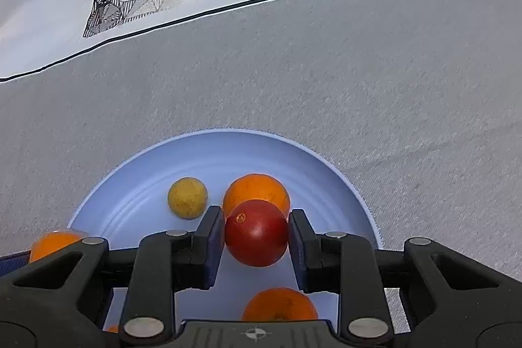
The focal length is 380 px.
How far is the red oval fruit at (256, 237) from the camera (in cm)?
14.2
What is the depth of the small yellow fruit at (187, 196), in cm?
24.4
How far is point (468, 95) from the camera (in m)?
0.262
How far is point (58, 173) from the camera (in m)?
0.290
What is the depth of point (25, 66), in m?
0.396
